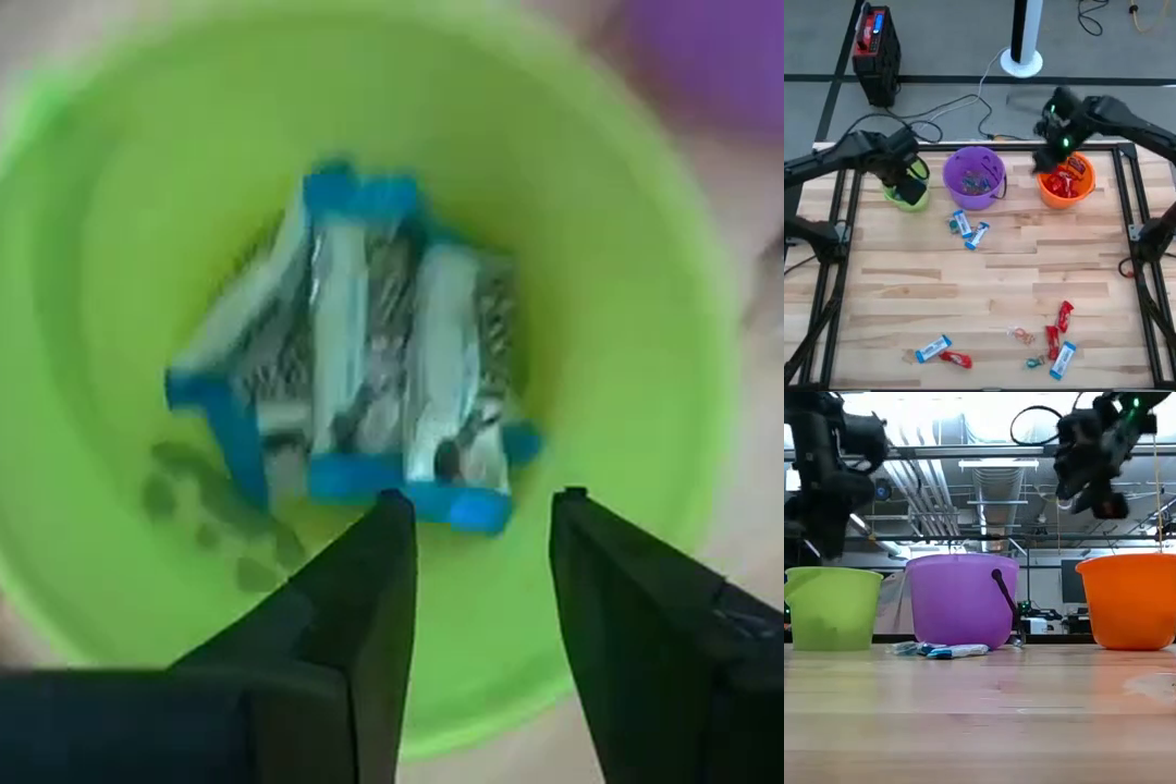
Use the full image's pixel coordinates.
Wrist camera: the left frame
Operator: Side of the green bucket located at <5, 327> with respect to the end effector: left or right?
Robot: I'd say left.
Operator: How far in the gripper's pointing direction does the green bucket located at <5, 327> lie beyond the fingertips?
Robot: 4.1 centimeters from the fingertips.
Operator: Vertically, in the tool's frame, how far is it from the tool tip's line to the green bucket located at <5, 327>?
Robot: Looks like 2.0 centimeters up.
